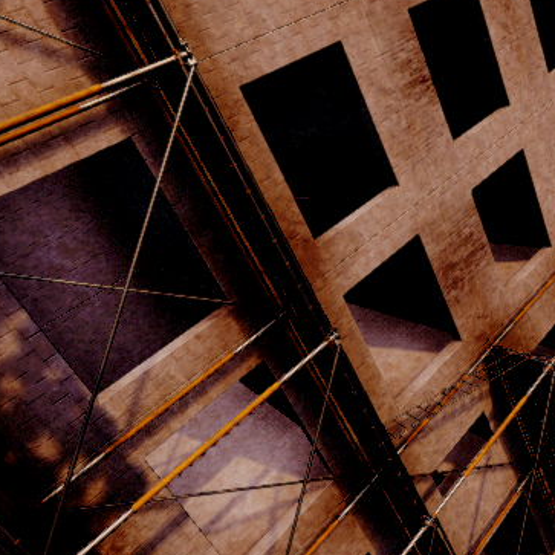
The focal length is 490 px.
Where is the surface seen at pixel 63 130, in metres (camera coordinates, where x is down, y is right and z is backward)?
(-1.90, -2.65, -6.61)

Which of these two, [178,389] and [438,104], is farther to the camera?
[438,104]

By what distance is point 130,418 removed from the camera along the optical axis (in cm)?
756

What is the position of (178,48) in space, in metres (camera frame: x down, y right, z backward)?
(-2.53, -1.06, -5.42)

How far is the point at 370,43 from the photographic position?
335 inches

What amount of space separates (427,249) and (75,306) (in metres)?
9.91

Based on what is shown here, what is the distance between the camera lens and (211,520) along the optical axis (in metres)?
10.8

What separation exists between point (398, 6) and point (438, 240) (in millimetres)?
4710

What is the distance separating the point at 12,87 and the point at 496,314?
1019 centimetres

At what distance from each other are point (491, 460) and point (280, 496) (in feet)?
17.5

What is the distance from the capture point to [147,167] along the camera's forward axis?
7188 mm

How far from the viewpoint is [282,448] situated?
1153 cm

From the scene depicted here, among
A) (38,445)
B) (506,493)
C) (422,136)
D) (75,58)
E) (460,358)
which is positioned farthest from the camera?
(506,493)

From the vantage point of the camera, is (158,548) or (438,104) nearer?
(158,548)

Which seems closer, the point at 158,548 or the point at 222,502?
the point at 158,548

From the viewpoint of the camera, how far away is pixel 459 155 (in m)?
9.93

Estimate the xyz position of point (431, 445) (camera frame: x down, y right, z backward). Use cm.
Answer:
(365, 342, -1064)

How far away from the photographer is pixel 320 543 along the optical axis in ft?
30.1

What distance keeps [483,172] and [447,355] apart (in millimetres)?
4230

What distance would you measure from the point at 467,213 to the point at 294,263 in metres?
5.66

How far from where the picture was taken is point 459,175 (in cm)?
1000

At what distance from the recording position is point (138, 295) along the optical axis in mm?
15417

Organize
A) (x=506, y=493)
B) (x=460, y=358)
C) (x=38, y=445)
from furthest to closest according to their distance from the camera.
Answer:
(x=506, y=493), (x=460, y=358), (x=38, y=445)
